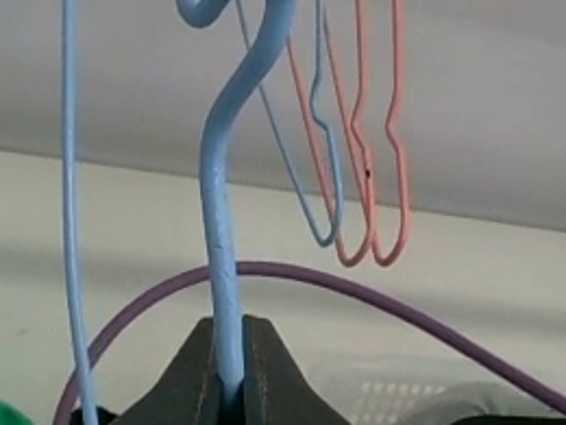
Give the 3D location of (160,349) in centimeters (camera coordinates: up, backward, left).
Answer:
(-11.7, -72.6, 10.6)

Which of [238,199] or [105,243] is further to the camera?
[238,199]

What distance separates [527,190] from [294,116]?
1.105 feet

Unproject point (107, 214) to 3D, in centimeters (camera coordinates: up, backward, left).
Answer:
(-0.2, -85.4, 17.7)

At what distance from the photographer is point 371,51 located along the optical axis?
3.079 feet

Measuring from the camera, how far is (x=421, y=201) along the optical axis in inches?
42.55

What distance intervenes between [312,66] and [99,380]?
0.42 m

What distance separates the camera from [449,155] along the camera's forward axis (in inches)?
41.08

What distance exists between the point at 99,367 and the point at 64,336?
0.04 meters

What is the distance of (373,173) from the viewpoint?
1038mm

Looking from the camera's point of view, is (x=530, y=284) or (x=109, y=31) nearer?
(x=109, y=31)

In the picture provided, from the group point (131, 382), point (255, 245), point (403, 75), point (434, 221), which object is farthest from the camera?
point (434, 221)

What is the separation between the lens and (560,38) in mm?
966

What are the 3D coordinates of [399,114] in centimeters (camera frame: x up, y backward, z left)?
(11.2, -99.1, -13.2)

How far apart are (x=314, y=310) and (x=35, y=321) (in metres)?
0.27

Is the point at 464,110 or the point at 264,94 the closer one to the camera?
the point at 264,94

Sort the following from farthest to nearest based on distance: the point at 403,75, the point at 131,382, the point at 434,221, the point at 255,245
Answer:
the point at 434,221, the point at 403,75, the point at 255,245, the point at 131,382

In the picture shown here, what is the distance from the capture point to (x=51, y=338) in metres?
0.70

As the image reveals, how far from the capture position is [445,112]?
1.00 m

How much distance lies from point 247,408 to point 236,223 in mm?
810

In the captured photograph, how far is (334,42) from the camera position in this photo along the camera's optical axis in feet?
3.02

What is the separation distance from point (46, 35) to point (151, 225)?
0.22m

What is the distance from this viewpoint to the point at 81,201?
858mm
